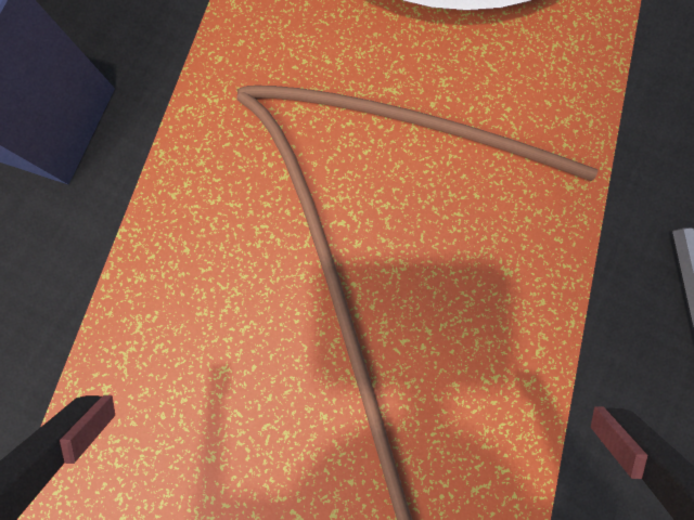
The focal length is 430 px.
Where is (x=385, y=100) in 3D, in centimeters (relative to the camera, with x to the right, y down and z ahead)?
(1.9, -7.7, 20.8)

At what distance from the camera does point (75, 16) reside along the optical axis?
0.709 feet

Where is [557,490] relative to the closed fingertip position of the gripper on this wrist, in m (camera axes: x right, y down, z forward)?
(0.085, 0.059, 0.077)

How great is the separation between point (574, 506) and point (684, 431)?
57 millimetres

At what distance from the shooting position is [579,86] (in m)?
0.21

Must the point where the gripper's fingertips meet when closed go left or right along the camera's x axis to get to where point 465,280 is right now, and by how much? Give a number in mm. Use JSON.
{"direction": "right", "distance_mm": 52}

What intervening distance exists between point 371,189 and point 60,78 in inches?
5.37

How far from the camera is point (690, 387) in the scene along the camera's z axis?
18.4cm

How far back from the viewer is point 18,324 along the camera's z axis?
0.614 ft

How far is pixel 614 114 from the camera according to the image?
207 mm

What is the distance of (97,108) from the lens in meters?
0.20

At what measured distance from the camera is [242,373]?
0.602 ft

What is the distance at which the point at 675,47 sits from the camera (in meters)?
0.21

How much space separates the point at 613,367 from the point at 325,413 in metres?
0.12

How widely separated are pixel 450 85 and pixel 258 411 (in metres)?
0.17

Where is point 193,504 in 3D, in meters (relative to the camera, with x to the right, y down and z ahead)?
(-0.062, 0.098, 0.174)

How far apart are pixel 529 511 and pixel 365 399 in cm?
8.0

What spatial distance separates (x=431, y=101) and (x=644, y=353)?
14.8cm

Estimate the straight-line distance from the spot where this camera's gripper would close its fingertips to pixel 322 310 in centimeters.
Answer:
9.1

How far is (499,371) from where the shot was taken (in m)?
0.18

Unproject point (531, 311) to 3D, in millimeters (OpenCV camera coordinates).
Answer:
(81, 23, 189)
